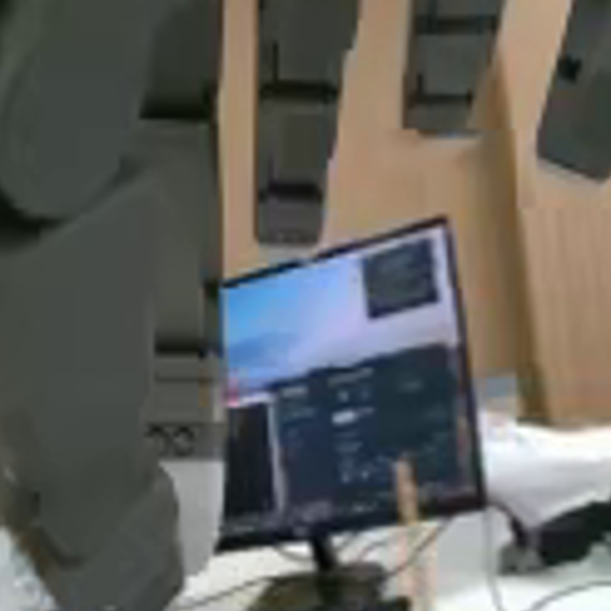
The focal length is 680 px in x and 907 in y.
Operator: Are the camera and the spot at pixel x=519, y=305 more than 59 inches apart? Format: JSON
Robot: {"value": true}
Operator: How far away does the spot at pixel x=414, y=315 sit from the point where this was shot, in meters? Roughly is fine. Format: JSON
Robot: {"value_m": 1.00}
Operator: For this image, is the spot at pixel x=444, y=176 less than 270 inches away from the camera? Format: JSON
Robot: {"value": true}
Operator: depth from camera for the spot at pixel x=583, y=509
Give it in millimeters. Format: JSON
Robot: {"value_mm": 981}
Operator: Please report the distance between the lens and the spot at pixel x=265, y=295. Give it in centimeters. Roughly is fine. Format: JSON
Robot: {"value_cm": 107}
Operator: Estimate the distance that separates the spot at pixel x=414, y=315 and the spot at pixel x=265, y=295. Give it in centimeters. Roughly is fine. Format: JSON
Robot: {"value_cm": 24}
